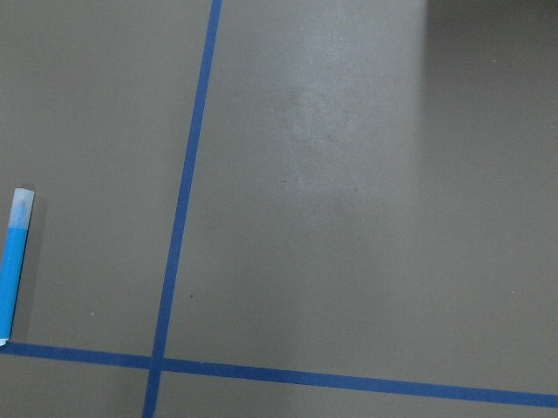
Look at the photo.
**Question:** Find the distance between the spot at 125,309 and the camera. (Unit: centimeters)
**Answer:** 34.5 cm

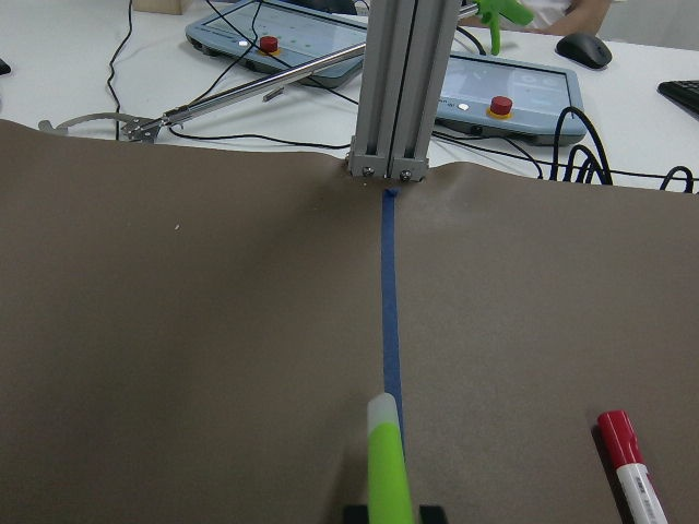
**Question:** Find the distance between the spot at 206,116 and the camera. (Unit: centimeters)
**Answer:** 70.6 cm

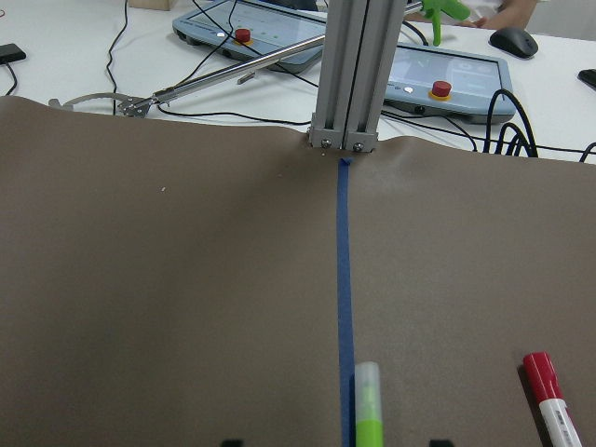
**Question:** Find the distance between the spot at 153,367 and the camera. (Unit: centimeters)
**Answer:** 26.9 cm

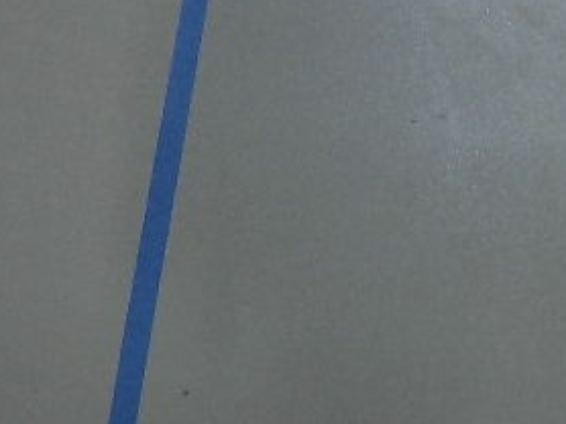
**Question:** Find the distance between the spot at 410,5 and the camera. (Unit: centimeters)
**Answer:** 36.5 cm

